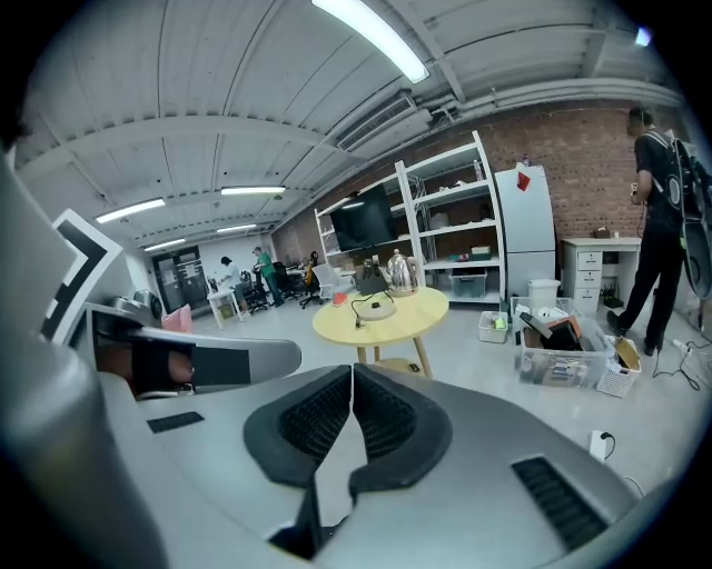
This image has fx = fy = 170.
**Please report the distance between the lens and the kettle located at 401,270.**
Roughly 0.781 m.

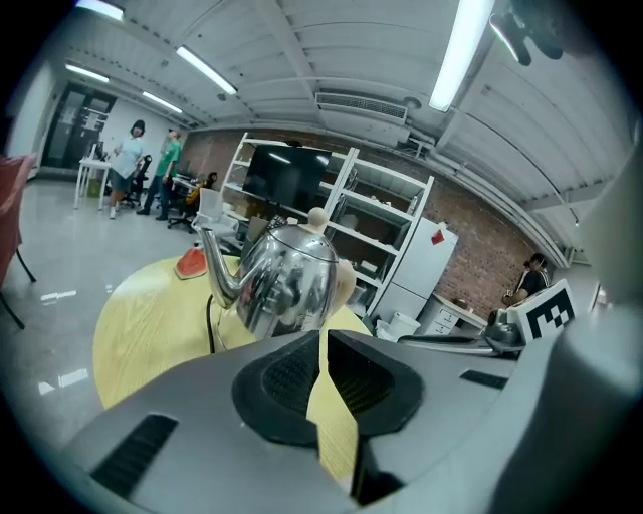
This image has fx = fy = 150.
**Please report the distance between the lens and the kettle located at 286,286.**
Roughly 0.150 m.

